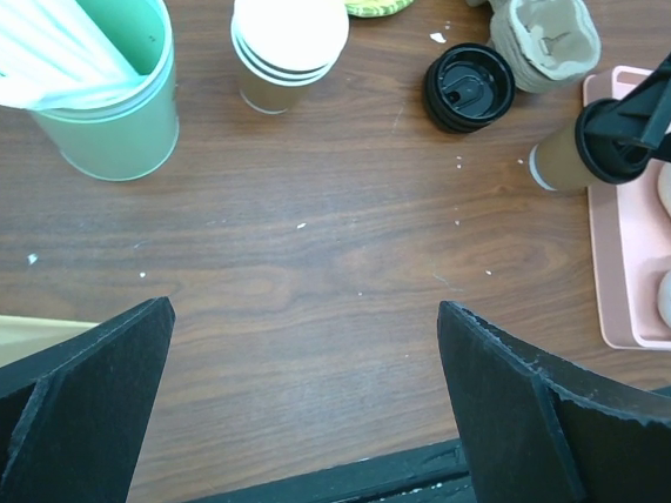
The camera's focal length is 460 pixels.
**Question:** Scanning the gripper right-to-left across the camera view, does it line up with the black lid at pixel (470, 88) before or after crossing where it is now?
**Answer:** before

**Question:** Suppose the picture is reflected across a vertical line. Would the cup then sit to the right or left of the black lid?
**Answer:** right

